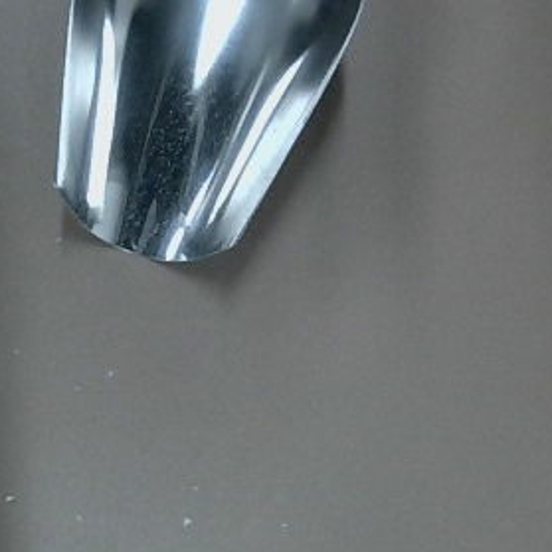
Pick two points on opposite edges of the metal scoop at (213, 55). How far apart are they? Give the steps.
Actual size ≈ 9.2 cm
Opposite edges: (68, 41), (336, 68)
Size in the image = √((336 − 68)² + (68 − 41)²) = 269 px
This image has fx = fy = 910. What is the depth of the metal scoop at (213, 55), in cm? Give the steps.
Distance from the camera = focal length × actual size ÷ size in the image = 910 × 9.2 ÷ 269 = 31.1 cm
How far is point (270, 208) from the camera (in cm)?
34.1
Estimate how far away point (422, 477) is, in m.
0.344
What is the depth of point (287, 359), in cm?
34.2
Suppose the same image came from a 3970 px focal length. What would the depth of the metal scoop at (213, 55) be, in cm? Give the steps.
Distance from the camera = focal length × actual size ÷ size in the image = 3970 × 9.2 ÷ 269 = 135.8 cm
